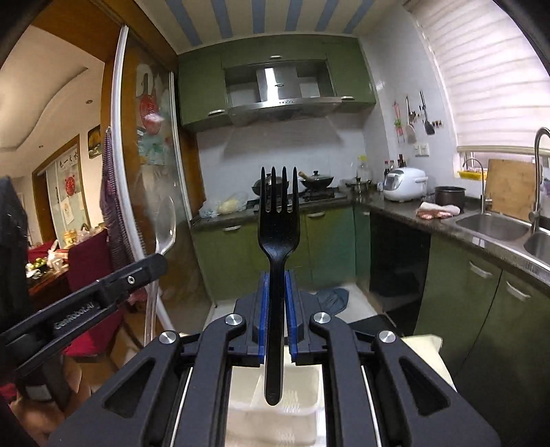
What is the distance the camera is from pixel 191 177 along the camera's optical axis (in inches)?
69.80

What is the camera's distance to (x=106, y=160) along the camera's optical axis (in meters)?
0.893

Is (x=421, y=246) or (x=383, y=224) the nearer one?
(x=421, y=246)

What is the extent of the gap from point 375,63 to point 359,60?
0.516ft

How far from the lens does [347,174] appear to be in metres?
2.080

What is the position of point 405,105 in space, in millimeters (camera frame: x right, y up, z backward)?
(1079, 994, -1257)

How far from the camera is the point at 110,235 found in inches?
37.12

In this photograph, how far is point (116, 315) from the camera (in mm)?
957

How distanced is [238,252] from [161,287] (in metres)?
0.739

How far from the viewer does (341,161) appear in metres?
2.050

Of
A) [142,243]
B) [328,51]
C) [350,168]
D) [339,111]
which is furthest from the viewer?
[350,168]

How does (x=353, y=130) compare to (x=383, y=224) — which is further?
(x=353, y=130)

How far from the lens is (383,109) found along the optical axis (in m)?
1.508

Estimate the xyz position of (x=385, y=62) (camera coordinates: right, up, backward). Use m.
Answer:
(0.998, 1.463, -1.246)

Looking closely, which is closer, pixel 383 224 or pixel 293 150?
pixel 383 224

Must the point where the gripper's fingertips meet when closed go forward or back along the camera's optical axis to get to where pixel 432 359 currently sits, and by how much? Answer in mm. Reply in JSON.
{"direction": "forward", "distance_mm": 128}

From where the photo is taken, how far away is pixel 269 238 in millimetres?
140

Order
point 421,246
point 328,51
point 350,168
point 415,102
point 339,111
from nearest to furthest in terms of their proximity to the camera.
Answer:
1. point 421,246
2. point 415,102
3. point 328,51
4. point 339,111
5. point 350,168

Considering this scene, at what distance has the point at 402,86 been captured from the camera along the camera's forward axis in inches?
47.24

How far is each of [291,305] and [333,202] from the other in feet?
5.182

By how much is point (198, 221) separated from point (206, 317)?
0.789 meters

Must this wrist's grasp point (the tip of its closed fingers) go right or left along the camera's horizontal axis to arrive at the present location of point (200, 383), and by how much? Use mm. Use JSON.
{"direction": "left", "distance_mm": 23}

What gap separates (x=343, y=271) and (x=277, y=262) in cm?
178.3

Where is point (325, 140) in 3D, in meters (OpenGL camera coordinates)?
(0.539, 0.891, -2.001)

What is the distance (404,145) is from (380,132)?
0.983ft

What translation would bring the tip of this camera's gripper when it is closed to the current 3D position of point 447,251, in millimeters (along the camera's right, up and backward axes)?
(693, -57, -501)

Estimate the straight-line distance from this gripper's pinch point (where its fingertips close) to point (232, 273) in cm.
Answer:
165.2
